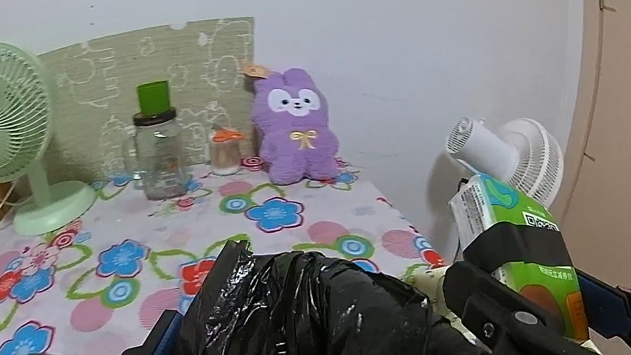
1. Suppose a bug flipped the camera feed horizontally. Would the purple plush bunny at <289, 111> then show up to the left or right of the green lid at <155, 102>?
[a] right
[b] left
b
2. On the horizontal interval spanning the centers of the green lid at <155, 102> and the purple plush bunny at <289, 111>, which end, left or right, is the purple plush bunny at <289, 111> at?
[a] left
[b] right
b
